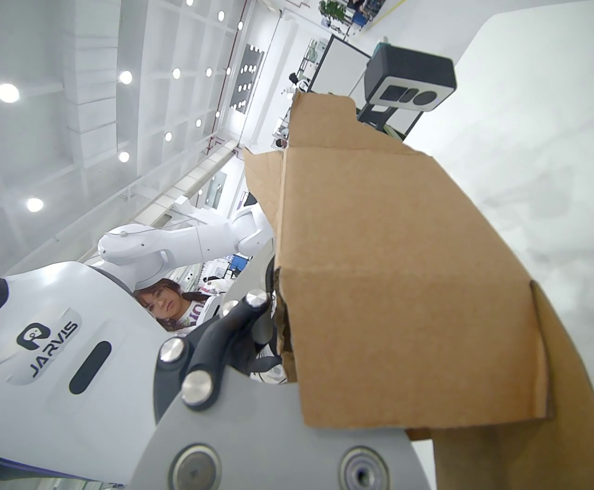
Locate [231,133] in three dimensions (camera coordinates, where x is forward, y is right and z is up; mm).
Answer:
(6462, -1749, 2813)

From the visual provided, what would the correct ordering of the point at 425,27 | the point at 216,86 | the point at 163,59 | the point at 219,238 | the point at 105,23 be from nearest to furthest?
the point at 219,238, the point at 425,27, the point at 105,23, the point at 163,59, the point at 216,86

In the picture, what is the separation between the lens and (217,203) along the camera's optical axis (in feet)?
20.210

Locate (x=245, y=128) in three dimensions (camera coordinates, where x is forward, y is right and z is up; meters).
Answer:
(6.299, -1.307, 2.887)

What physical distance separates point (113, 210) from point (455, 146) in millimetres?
5750

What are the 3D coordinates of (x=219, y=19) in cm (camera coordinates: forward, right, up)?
(480.8, -163.3, 480.7)

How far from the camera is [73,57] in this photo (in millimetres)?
2848

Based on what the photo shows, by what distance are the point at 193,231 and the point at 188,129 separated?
6404 mm

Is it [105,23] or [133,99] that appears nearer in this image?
[105,23]

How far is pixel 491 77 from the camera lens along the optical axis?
0.315 m

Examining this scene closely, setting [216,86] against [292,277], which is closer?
[292,277]

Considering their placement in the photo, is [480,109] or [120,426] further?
[480,109]

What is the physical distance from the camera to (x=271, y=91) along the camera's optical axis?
5.702 meters

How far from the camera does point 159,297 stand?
0.901 m

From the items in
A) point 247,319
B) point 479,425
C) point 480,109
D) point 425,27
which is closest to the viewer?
point 479,425

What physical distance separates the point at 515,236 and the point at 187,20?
6104 mm

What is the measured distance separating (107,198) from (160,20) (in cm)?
341.0

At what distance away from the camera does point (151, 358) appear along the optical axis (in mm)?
335

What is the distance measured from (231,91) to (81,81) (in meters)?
3.649

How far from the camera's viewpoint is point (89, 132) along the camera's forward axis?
3.622 m

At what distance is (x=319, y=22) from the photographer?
4711 millimetres

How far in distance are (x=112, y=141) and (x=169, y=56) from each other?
1.989 meters

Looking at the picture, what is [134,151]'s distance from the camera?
14.715ft
